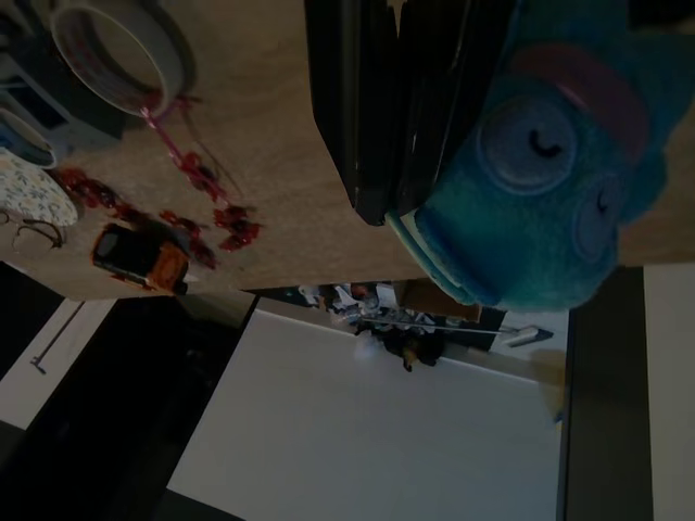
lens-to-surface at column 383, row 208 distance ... 0.097 m
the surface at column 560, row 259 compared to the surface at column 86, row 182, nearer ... the surface at column 560, row 259
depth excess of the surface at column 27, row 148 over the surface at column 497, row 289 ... 0.348 m
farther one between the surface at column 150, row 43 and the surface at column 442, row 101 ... the surface at column 150, row 43
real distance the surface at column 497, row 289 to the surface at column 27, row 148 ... 0.532 m
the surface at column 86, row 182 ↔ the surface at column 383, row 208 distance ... 0.509 m
